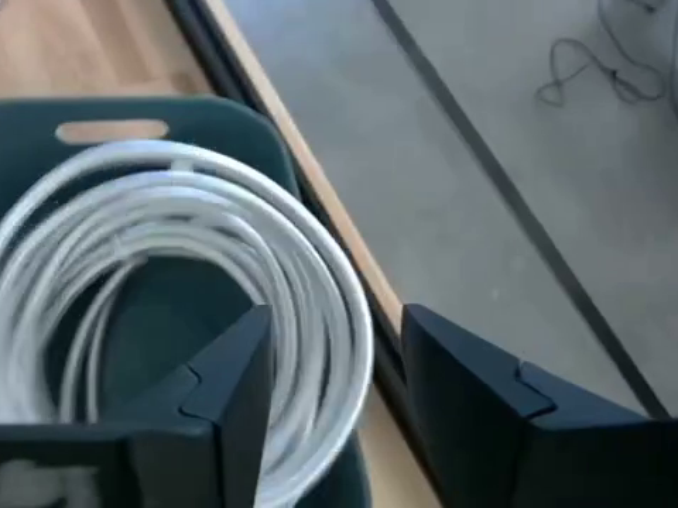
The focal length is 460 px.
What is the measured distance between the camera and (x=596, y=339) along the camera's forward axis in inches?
59.56

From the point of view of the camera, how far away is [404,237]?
1.38m

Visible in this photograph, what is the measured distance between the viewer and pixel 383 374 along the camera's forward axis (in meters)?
0.26

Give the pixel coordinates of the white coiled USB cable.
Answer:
(160, 268)

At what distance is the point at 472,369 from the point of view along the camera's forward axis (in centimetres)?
7.8

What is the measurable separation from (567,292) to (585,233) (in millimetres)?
260

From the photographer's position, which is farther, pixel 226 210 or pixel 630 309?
pixel 630 309

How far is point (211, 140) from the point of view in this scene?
21.0 cm

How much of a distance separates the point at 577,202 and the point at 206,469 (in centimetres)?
186.6

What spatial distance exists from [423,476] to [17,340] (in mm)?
211

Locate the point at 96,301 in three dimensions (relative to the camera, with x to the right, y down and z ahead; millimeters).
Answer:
(-111, 22, 202)

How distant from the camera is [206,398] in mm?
63

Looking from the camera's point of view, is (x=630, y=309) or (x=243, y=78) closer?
(x=243, y=78)

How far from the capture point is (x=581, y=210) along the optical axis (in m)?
1.69

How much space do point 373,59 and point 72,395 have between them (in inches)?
62.96

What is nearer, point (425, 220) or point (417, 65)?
point (425, 220)

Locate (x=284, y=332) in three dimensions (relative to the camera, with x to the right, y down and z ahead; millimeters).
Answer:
(-21, 30, 174)

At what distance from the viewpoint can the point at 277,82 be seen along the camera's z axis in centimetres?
142.2
